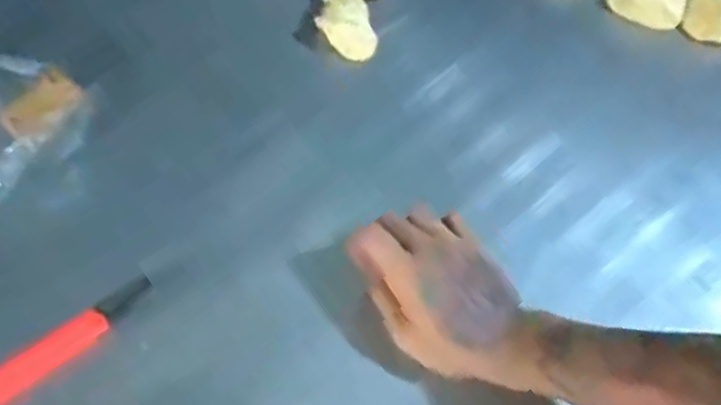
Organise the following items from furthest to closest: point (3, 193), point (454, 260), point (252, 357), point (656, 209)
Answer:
1. point (656, 209)
2. point (252, 357)
3. point (3, 193)
4. point (454, 260)

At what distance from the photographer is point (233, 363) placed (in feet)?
1.880

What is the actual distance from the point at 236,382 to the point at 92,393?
116mm

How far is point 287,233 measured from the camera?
0.629 m

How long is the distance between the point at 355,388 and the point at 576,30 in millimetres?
419

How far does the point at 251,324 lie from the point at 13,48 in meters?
0.458

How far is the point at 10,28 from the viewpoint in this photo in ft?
2.505

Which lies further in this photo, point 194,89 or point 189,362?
point 194,89

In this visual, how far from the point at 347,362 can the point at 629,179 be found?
1.153 feet

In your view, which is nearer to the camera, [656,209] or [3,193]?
[3,193]

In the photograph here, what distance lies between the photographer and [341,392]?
0.589 meters

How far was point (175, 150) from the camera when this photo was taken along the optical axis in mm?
607

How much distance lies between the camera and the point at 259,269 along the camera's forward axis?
0.611m

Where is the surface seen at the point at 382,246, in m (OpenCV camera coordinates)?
(0.016, 0.033, 0.481)

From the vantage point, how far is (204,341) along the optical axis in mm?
572

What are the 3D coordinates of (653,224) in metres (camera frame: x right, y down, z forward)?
(0.308, 0.023, 0.679)

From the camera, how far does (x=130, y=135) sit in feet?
1.945

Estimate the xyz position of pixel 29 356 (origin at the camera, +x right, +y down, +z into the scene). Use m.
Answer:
(-0.252, 0.117, 0.499)

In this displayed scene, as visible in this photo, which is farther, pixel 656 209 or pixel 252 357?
pixel 656 209

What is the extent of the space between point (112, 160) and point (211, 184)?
89mm

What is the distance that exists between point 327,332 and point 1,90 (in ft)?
1.209

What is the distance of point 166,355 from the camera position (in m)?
0.552

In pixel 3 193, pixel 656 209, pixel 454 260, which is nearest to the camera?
pixel 454 260
